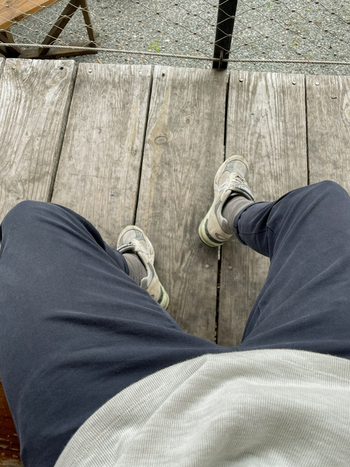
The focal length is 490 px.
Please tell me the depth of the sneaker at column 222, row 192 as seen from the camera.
~142 cm
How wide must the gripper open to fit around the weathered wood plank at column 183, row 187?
~22 cm
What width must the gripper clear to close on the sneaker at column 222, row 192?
~11 cm
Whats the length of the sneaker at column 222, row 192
~28 cm
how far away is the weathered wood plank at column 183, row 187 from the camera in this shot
~149 cm
